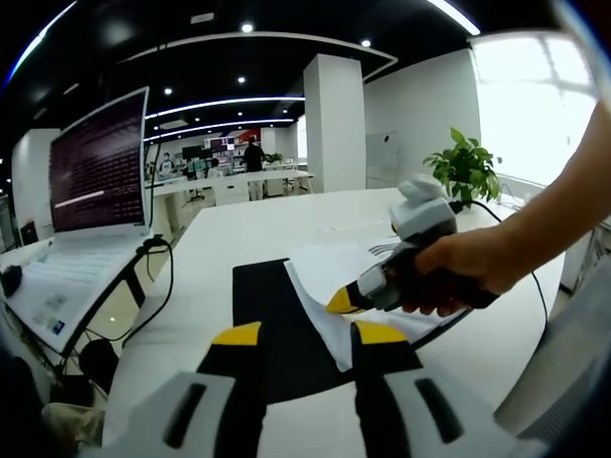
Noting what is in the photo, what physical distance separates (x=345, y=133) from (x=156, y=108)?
4.458m

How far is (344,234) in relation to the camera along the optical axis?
1.965 ft

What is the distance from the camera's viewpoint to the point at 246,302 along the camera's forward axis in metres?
0.328

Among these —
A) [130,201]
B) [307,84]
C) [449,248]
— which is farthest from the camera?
[307,84]

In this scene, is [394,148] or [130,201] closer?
[130,201]

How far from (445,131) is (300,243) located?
282.3cm

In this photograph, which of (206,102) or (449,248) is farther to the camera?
(206,102)

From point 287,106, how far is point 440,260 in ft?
22.068

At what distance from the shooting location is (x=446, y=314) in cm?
17.6

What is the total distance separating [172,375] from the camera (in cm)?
17.6

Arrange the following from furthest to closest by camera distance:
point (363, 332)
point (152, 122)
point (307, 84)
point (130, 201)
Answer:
point (152, 122), point (307, 84), point (130, 201), point (363, 332)

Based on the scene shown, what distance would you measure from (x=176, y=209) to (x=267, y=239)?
114.16 inches

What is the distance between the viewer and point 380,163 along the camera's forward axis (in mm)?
3392

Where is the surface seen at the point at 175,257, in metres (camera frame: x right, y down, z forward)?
(-0.353, 0.077, 0.495)

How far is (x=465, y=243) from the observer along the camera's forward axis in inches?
5.59

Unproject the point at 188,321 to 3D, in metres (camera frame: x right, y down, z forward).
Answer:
(-0.185, 0.147, 0.275)

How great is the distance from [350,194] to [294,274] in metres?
0.829

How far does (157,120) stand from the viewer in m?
3.980

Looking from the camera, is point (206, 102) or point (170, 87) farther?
point (206, 102)

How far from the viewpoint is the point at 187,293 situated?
13.70 inches

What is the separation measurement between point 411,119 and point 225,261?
339.0 cm

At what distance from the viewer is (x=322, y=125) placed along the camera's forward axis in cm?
266.9

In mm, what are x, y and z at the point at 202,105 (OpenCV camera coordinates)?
(-2440, -2917, 3959)
